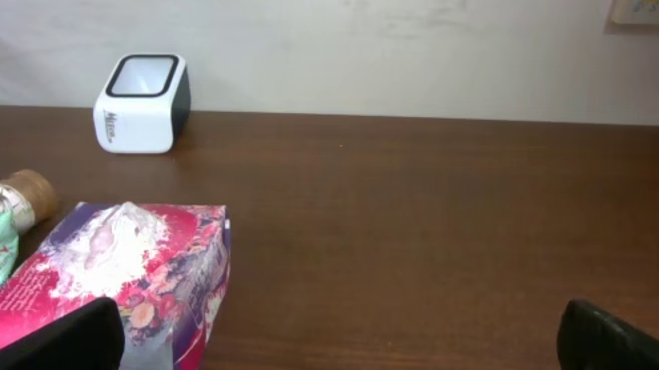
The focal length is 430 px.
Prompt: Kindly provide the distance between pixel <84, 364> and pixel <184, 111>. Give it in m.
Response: ~0.526 m.

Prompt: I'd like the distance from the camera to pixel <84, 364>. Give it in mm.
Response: ~85 mm.

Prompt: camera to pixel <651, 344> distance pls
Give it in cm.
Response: ~7.1 cm.

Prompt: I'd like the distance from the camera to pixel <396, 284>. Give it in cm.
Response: ~34.3 cm.

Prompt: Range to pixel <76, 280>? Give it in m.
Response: ~0.258 m.

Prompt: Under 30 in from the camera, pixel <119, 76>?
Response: Yes.

